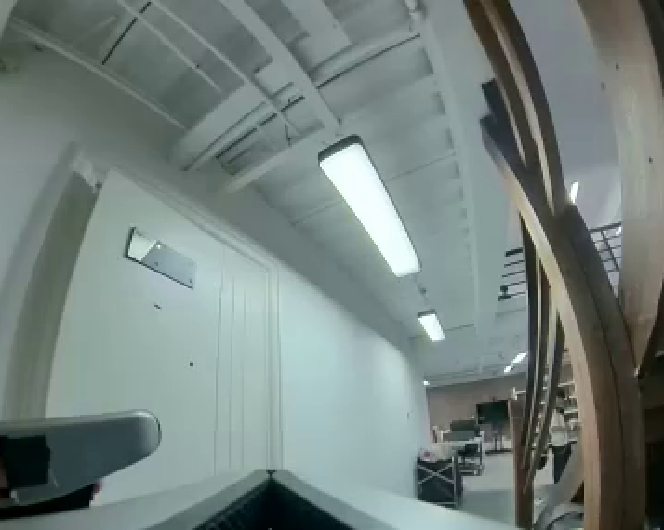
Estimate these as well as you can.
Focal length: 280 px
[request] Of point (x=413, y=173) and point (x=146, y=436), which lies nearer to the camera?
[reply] point (x=146, y=436)
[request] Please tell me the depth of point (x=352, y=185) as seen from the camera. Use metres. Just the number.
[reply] 1.26
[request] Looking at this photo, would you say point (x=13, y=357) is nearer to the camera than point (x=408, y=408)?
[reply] yep
